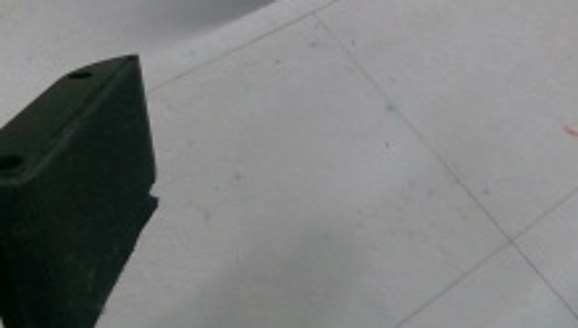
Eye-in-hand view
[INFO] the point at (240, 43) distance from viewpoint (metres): 0.176
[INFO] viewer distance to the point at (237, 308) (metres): 0.138
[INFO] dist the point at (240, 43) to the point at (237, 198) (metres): 0.052
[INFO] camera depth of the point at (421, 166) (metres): 0.155
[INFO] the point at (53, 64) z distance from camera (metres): 0.175
